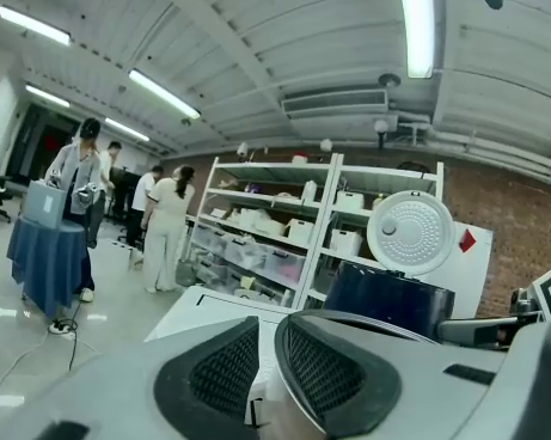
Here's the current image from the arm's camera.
Point 418,166 is how far from the camera (metres)? Reply in plain English. Measured from the camera, point 418,166 is 1.38 m away.
which one is more distant point 226,116 or point 230,67
Reply in plain English. Of point 226,116 and point 230,67, the more distant from the viewpoint is point 226,116.
Estimate depth: point 421,103. Measure in metres. Reply in plain English. Point 421,103 sits 1.54 m from the camera.
As seen in the photo, which lies farther from the camera: point 244,257 or point 202,285? Reply in plain English. Of the pair point 244,257 and point 202,285, the one farther out is point 202,285.
Is point 298,96 at less than 1.5 m from the camera? no
Find the real distance, not the image one, between point 202,285 and point 244,257. Measure in metres. Reply in plain English. The direct distance between point 202,285 and point 244,257 works out to 0.81 m.
